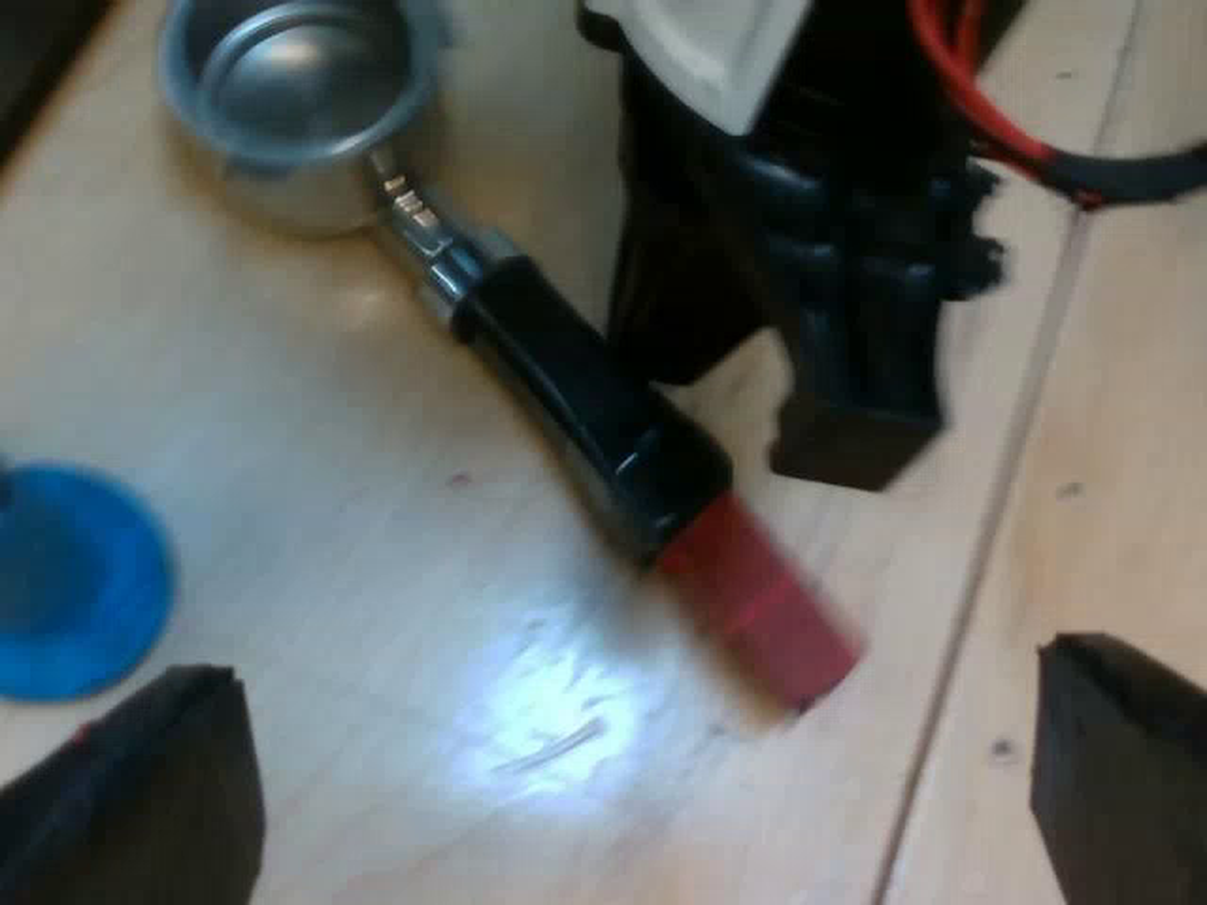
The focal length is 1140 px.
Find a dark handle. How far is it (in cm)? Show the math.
Position in the image: (661, 470)
Edges: (480, 284), (695, 517)
Size in the image = √((695 − 480)² + (517 − 284)²) = 317 px
Actual size ≈ 7.1 cm
Distance = focal length × actual size / size in the image = 1140 × 7.1 / 317 = 25.5 cm
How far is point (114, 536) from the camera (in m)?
0.23
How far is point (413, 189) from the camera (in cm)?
26.7
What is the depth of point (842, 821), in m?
0.26
